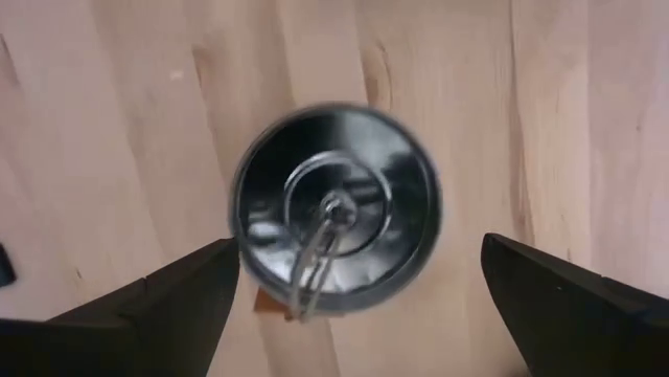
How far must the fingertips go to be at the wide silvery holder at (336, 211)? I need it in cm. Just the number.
2.1

